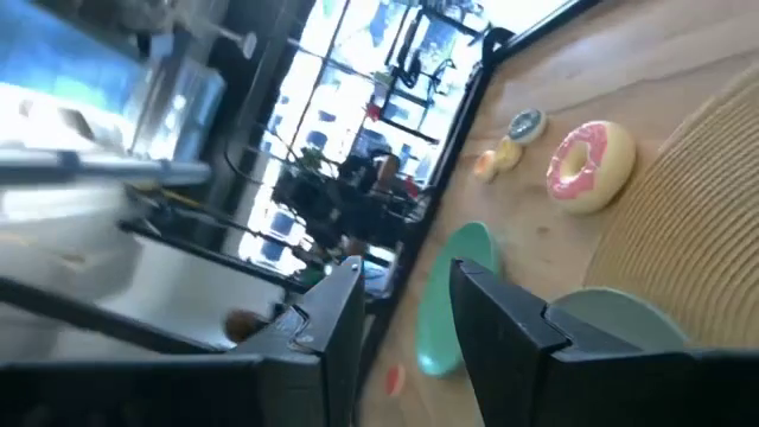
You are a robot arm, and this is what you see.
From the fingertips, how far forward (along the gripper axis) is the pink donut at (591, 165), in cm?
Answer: about 21.1 cm
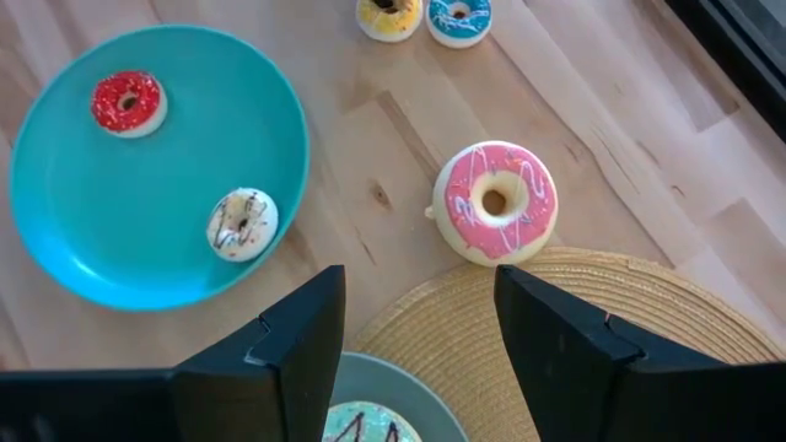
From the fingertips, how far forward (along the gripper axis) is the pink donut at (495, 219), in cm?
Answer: about 14.7 cm
